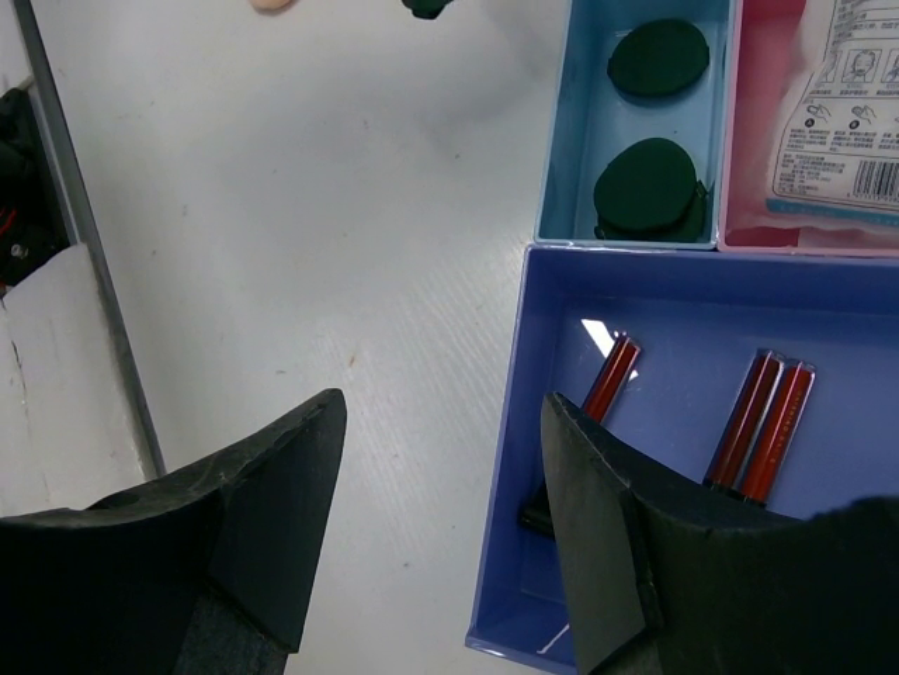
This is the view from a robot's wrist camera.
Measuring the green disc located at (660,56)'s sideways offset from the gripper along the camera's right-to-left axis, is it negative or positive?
negative
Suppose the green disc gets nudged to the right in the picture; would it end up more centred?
no
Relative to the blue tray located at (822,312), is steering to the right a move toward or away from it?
toward
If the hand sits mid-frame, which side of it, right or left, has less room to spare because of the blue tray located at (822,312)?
right
